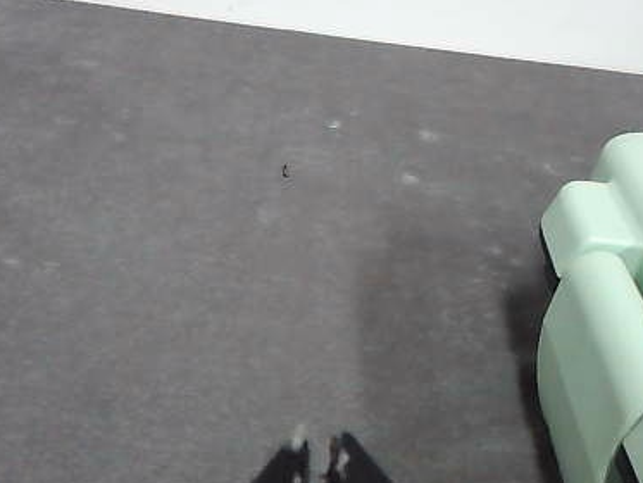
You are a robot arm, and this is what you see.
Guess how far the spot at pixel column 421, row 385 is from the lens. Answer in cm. 31.4 centimeters.
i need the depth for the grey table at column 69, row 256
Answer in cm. 36.2 centimeters.
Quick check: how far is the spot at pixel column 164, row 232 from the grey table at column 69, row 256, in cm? 4.8 centimeters.
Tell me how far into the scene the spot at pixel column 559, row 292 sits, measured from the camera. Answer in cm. 27.8 centimeters.
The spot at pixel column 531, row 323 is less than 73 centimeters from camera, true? Yes.
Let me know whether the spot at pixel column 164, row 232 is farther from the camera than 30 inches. No.
